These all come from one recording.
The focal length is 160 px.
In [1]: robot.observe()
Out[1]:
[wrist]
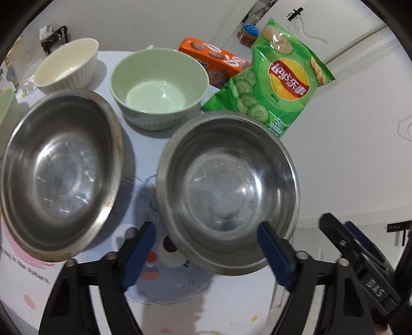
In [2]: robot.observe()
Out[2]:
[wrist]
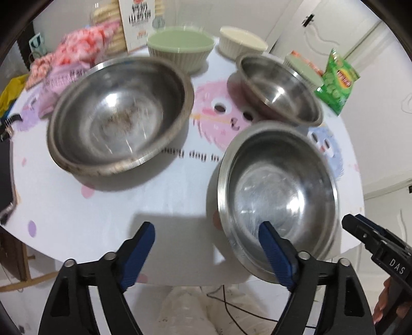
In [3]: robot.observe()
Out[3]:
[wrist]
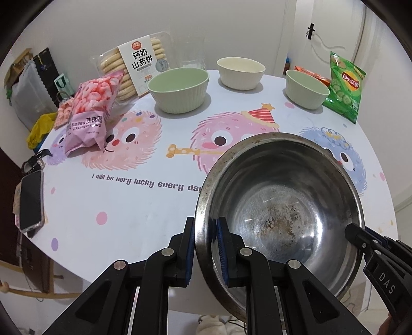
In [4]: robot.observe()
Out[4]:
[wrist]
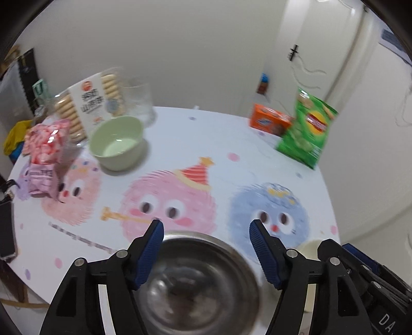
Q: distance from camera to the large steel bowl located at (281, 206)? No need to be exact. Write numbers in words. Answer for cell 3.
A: seventeen centimetres
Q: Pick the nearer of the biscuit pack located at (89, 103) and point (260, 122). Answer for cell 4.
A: the biscuit pack located at (89, 103)
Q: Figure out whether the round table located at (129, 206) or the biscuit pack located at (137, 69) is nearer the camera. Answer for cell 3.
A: the round table
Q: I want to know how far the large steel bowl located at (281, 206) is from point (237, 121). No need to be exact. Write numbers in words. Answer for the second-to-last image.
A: seventeen centimetres
